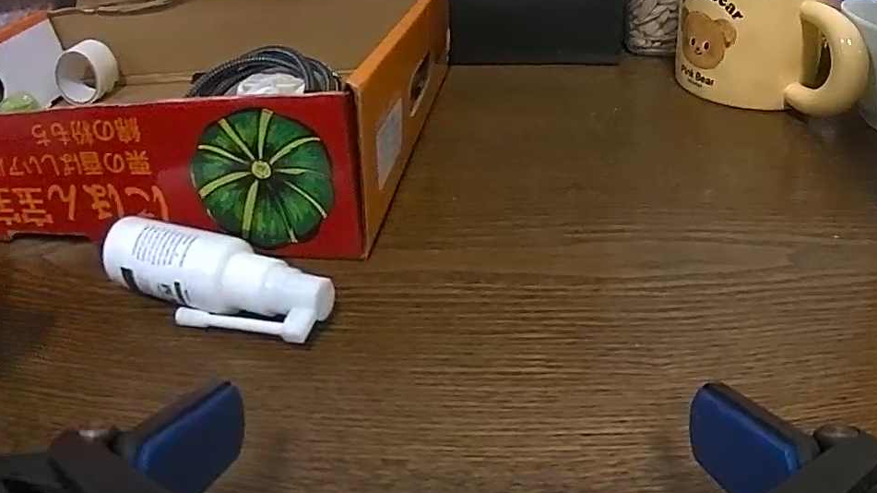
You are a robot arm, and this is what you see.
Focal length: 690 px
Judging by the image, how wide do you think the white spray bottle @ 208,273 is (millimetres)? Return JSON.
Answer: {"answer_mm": 33}
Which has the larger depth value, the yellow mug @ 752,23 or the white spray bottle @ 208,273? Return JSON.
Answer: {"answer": "yellow mug"}
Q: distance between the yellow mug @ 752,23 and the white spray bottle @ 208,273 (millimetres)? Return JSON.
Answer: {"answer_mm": 321}
